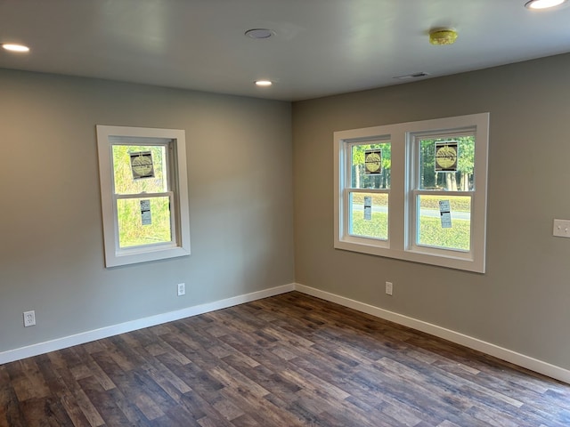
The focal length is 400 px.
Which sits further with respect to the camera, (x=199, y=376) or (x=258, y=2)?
(x=199, y=376)

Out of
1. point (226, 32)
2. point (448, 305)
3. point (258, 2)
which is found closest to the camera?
point (258, 2)

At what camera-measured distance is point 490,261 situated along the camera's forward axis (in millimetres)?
3307

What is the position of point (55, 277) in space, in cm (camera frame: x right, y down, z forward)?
(-198, 56, 349)

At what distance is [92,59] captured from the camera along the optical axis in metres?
2.92

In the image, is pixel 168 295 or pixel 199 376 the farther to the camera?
pixel 168 295

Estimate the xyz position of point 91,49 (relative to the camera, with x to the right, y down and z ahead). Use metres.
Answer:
(-1.28, -1.09, 2.68)

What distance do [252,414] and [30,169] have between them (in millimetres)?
2615

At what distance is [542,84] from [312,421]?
2.83m

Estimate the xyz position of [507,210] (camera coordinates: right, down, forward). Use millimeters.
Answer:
(1747, -25, 3180)

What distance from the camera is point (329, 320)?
4.16 m

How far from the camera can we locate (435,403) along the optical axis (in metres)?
2.66

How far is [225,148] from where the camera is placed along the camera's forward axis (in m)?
4.45

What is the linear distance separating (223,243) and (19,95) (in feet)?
7.62

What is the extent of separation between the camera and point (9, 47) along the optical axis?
262 centimetres

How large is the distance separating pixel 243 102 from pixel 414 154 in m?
1.95

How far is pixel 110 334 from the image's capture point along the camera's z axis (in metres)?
3.81

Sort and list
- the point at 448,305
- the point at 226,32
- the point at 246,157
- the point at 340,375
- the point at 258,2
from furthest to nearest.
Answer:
the point at 246,157 > the point at 448,305 > the point at 340,375 > the point at 226,32 > the point at 258,2

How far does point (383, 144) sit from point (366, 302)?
5.52ft

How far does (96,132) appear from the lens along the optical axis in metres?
3.60

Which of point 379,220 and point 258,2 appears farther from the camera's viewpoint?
point 379,220

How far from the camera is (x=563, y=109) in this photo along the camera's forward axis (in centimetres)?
285

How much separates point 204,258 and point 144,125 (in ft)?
4.93
